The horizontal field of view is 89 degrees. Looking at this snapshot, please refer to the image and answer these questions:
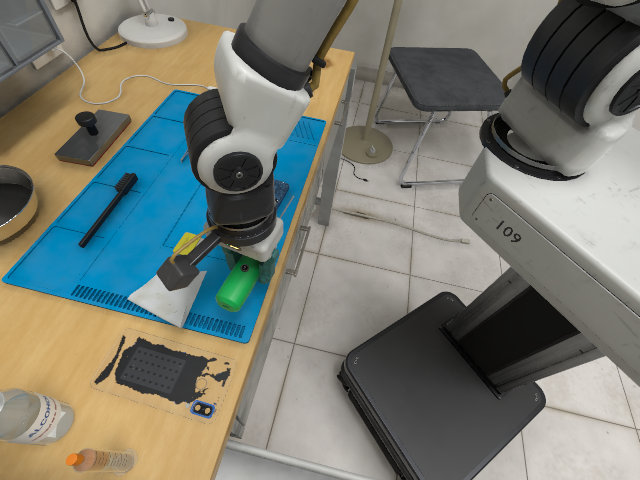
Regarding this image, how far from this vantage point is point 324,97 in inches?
30.23

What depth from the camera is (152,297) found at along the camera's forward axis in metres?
0.442

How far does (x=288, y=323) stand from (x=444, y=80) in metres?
1.242

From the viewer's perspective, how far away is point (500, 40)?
6.257 ft

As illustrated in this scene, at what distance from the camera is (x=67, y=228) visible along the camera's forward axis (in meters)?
0.497

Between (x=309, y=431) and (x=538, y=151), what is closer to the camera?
(x=538, y=151)

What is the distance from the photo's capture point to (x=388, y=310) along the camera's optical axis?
1.282m

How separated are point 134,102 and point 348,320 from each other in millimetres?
957

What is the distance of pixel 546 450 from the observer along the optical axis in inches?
41.25

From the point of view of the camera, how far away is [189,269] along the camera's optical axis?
294 millimetres

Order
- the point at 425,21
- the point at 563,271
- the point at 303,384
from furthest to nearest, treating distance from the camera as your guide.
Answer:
1. the point at 425,21
2. the point at 303,384
3. the point at 563,271

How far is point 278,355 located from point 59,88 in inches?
37.52

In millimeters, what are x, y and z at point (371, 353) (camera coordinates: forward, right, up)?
(934, 148, -325)

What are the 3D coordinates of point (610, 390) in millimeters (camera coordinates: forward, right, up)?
(1175, 1047, -542)

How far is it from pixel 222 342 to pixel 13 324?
0.264 meters

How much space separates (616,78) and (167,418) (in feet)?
1.801

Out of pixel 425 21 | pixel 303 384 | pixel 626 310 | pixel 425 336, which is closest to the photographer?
pixel 626 310

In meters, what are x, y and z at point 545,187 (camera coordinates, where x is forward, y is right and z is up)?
(0.356, 0.246, 0.057)

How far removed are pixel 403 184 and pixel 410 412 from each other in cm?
111.4

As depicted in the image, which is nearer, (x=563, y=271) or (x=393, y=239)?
(x=563, y=271)

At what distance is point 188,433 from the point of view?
36.3 cm

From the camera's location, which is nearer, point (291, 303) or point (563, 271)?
point (563, 271)

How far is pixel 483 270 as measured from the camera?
1430 mm
